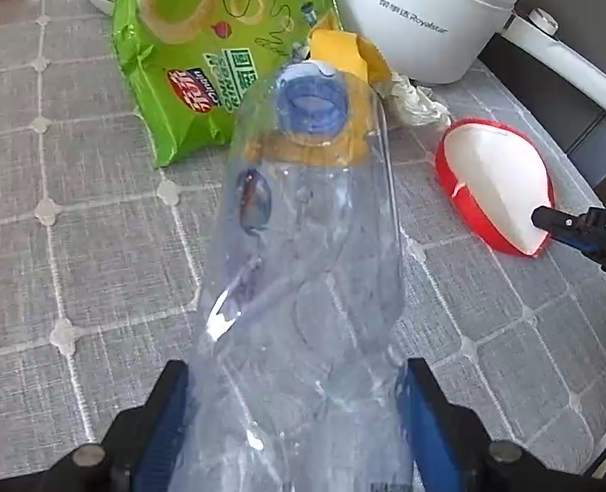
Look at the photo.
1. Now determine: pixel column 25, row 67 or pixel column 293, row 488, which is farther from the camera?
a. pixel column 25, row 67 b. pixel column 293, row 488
a
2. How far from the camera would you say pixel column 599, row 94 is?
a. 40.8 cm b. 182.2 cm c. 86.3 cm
a
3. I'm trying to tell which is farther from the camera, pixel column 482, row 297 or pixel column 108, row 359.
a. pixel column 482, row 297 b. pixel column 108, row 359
a
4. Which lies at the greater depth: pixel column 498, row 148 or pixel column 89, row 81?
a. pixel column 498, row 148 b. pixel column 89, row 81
a
